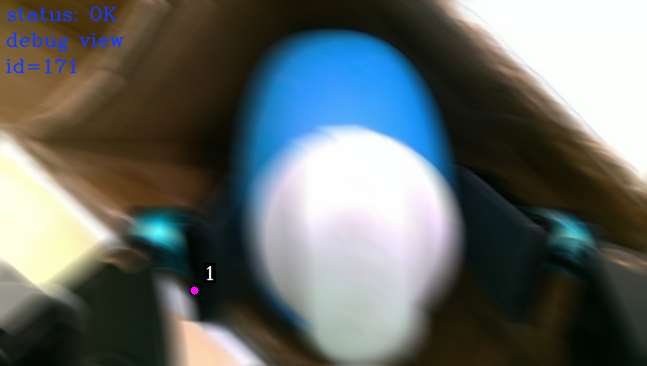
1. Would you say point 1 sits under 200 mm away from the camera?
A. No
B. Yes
B
